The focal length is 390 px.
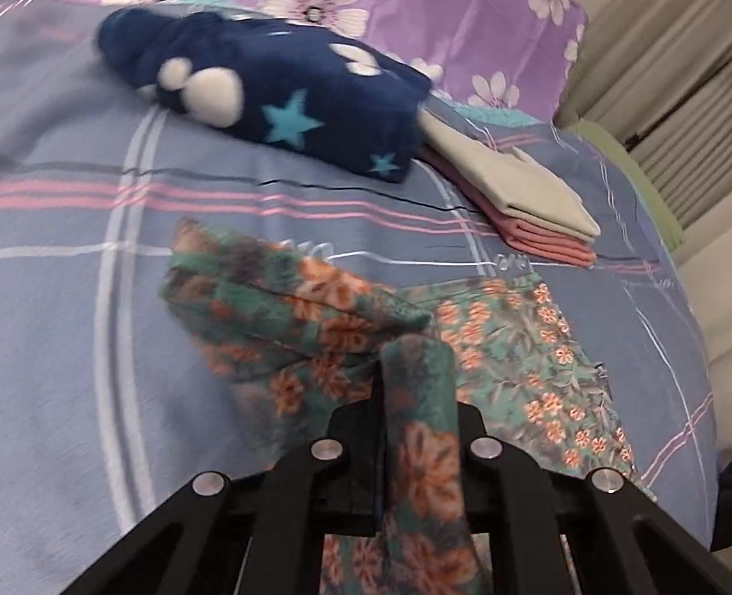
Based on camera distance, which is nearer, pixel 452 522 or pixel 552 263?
pixel 452 522

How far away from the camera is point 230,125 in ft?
1.039

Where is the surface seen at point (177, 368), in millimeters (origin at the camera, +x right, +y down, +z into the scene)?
(-98, 37, 185)

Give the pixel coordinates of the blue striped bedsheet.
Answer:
[43, 305]

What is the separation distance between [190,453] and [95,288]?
102 millimetres

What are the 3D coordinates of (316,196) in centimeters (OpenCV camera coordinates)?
(-4.0, -7.9, 30.2)

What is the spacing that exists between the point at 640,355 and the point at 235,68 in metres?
0.561

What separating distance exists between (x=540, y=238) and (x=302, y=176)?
27.3cm

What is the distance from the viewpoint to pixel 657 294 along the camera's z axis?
634mm

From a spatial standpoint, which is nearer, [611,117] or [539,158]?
[539,158]

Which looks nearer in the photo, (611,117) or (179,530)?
(179,530)

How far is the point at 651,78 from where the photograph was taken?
3.168ft

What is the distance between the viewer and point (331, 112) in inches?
12.34

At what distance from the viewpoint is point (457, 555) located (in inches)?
2.45

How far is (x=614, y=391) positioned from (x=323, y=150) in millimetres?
391

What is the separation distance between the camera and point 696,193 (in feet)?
2.932

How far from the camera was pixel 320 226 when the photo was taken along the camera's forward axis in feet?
0.938

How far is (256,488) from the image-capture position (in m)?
0.072
